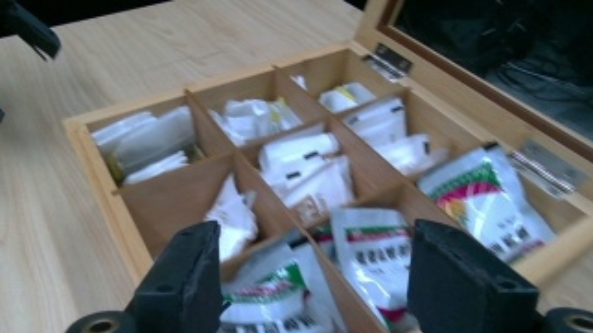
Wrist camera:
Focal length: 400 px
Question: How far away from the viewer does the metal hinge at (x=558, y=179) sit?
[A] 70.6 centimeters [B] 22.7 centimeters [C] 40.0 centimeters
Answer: [B] 22.7 centimeters

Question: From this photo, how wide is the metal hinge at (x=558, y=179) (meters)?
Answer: 0.019 meters

